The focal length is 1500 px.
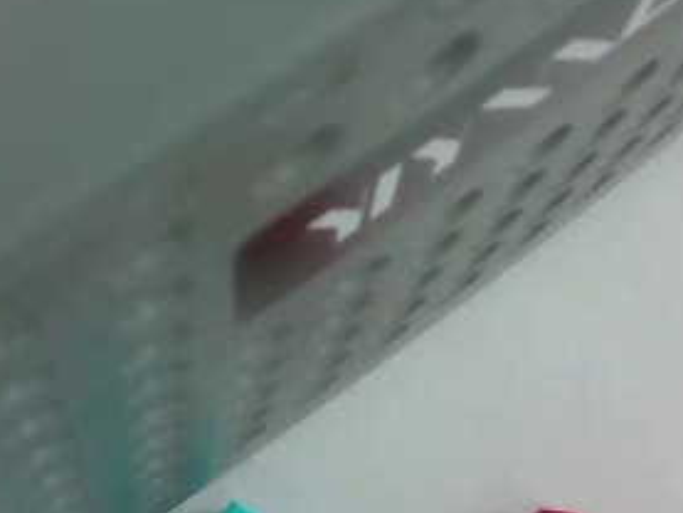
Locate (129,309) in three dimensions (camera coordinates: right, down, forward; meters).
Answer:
(-0.012, 0.003, 0.086)

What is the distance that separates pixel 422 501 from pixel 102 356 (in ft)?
0.38

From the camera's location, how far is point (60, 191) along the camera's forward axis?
0.05 metres

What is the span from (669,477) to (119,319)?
0.444 feet

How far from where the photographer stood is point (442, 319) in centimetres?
21.0

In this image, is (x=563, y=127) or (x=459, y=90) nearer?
(x=459, y=90)

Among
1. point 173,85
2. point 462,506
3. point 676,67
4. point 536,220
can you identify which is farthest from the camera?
point 462,506

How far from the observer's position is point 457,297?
0.18 meters

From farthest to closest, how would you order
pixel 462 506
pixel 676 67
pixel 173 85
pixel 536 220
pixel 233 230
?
pixel 462 506, pixel 536 220, pixel 676 67, pixel 233 230, pixel 173 85

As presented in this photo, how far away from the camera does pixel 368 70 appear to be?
0.08m

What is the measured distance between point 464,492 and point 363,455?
1.4cm

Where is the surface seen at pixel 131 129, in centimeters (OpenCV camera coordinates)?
(-0.7, -0.4, 5.0)

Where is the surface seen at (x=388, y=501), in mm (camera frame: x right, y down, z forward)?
(6, 33, 201)

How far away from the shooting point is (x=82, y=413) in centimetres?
10.2

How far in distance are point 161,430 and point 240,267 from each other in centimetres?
3.9

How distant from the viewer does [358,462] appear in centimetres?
20.3

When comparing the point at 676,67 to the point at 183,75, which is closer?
the point at 183,75

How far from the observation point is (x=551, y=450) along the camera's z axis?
20.6cm

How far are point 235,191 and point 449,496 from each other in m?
0.13

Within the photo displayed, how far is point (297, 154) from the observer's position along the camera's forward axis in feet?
0.27

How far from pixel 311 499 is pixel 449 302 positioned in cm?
3.7

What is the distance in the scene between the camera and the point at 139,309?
0.09 m

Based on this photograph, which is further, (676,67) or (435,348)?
(435,348)
